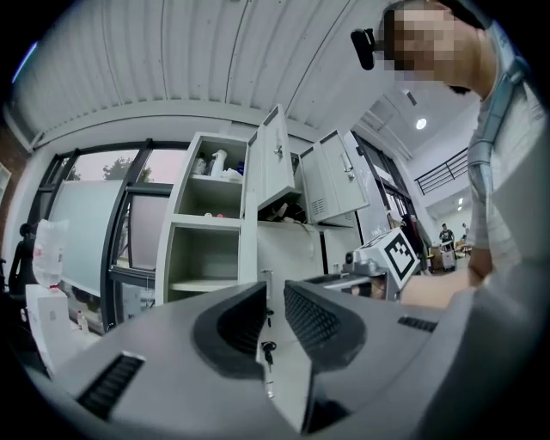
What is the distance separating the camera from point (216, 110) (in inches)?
43.01

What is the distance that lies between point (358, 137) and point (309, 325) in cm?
488.2

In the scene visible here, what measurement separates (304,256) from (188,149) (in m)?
0.68

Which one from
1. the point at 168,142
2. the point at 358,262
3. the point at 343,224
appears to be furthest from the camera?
the point at 168,142

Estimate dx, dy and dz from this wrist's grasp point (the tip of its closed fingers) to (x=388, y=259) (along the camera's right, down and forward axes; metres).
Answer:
(0.142, -0.002, 0.029)

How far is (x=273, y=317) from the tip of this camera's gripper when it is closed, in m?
0.37

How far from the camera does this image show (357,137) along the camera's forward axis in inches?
123.16

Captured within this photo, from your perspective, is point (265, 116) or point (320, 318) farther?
point (265, 116)

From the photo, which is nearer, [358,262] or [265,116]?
[358,262]

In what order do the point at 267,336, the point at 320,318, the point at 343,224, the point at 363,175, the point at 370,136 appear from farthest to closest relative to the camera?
1. the point at 370,136
2. the point at 363,175
3. the point at 343,224
4. the point at 267,336
5. the point at 320,318

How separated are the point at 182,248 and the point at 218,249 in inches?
9.90

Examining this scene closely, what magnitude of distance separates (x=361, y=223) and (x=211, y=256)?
3.065 ft

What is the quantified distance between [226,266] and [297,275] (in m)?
0.47

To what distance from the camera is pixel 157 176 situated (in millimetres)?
1096

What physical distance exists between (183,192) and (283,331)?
2.102ft

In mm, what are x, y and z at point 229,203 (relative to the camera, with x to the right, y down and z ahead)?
(-282, -110, 746)

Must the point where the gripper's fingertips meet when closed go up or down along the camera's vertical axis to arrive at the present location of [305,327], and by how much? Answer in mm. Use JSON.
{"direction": "down", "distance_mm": 27}

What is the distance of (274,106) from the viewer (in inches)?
48.47

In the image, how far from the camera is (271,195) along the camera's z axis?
1.098 feet

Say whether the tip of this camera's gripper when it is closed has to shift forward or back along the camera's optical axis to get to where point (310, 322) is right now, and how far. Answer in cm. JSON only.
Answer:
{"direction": "back", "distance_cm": 3.3}

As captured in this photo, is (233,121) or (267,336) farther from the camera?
(233,121)

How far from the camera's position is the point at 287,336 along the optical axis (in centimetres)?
36.5

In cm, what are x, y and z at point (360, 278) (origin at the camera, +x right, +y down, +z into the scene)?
(11.5, 7.7, 15.1)

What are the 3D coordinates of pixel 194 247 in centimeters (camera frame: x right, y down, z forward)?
(-47.5, 15.4, 67.7)

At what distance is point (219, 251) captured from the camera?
2.392 ft

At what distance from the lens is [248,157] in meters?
0.56

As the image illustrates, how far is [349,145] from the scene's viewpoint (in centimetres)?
196.2
